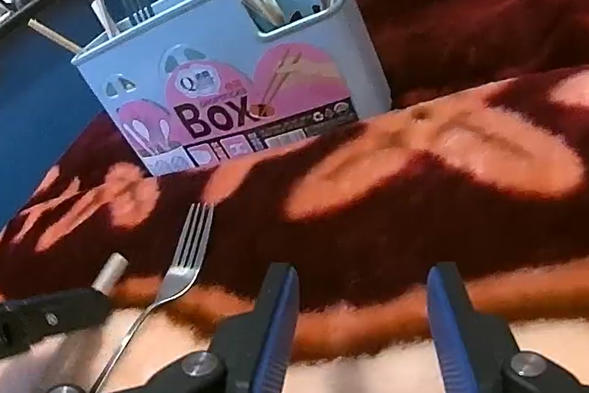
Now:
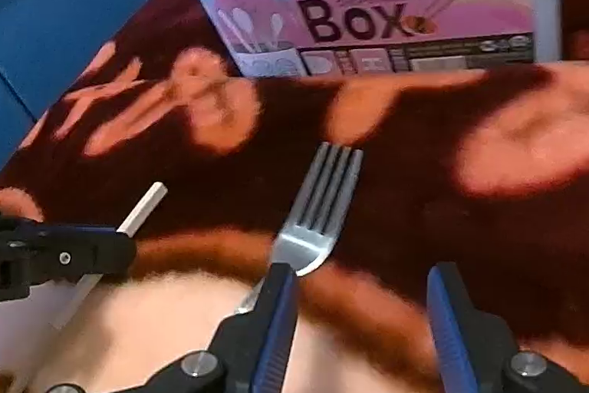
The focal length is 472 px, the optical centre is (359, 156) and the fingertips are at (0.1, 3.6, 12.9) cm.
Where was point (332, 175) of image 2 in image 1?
[196, 227]
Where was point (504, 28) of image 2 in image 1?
[324, 99]
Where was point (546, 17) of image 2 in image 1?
[359, 83]
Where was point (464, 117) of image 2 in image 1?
[295, 172]
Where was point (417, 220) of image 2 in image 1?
[252, 247]
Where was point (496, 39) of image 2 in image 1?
[322, 110]
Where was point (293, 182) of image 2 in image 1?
[176, 239]
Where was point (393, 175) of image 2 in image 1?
[242, 221]
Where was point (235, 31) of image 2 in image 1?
[138, 139]
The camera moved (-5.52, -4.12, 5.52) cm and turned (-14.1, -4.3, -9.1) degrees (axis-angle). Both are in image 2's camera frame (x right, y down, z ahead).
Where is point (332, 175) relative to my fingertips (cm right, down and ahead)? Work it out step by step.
In image 1: (196, 227)
Lens distortion: too large to triangulate
Depth by eye ≈ 18.2 cm
Right of the camera = (x - centre x) · depth / focal length = (332 - 359) · 18.2 / 472 = -1.0 cm
Down from the camera = (y - centre y) · depth / focal length = (175 - 156) · 18.2 / 472 = 0.7 cm
Offset = (right, down, depth) - fingertips = (-1.0, 0.7, 18.2) - (0.1, 3.6, 12.9) = (-1.1, -2.9, 5.3) cm
Would closing now pinch that exact spot? no
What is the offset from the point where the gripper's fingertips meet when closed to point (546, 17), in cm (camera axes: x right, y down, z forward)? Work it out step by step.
In image 1: (359, 83)
Lens distortion: too large to triangulate
Depth by eye ≈ 19.6 cm
Right of the camera ≈ 8.5 cm
Down from the camera ≈ -6.3 cm
Offset = (right, down, depth) - fingertips = (8.5, -6.3, 19.6) - (0.1, 3.6, 12.9) = (8.4, -9.9, 6.7) cm
Would closing now pinch that exact spot? no
